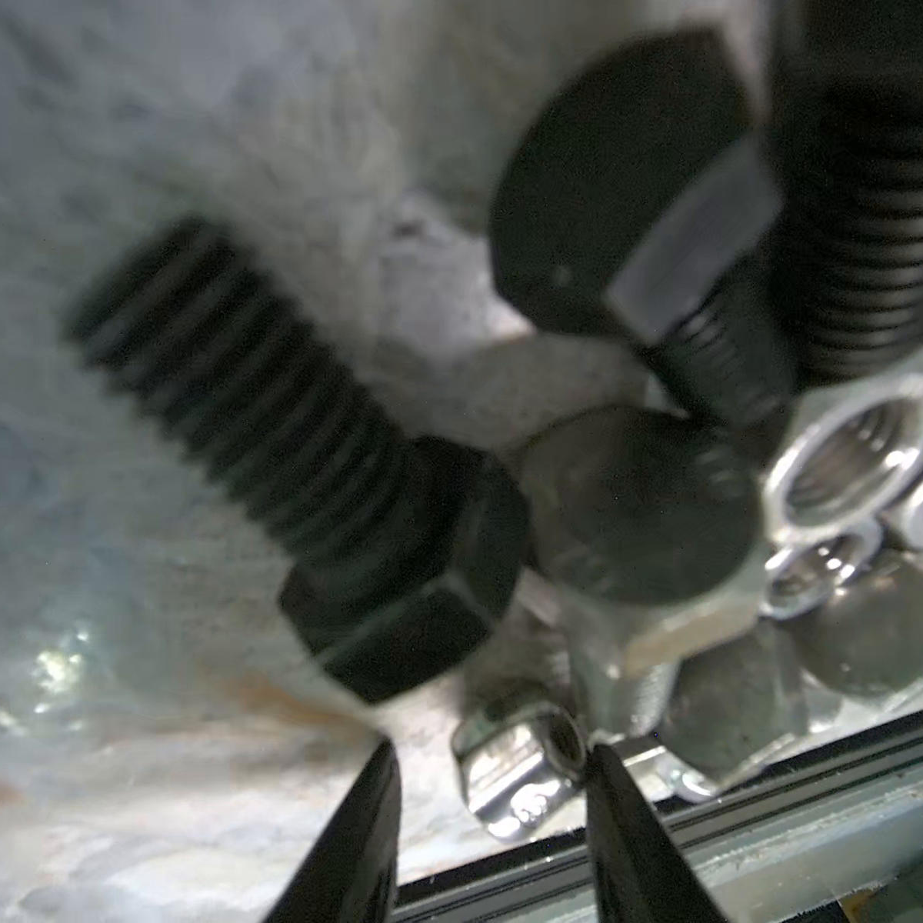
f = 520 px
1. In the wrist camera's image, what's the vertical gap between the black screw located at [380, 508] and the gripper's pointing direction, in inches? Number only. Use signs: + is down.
-2.7
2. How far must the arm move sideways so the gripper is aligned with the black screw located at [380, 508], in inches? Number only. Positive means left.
0.3
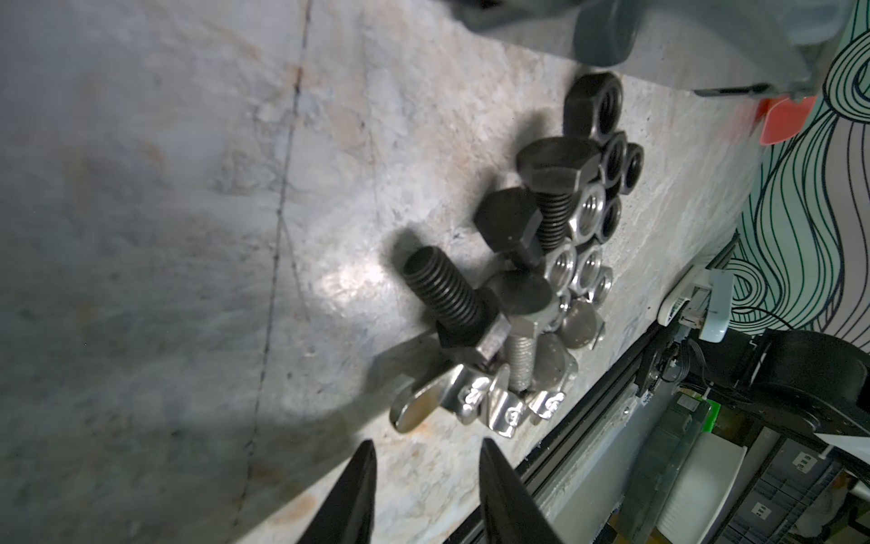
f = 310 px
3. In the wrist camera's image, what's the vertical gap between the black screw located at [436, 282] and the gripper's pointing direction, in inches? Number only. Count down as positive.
-2.0
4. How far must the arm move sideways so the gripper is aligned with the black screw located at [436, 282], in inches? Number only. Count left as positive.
-0.1
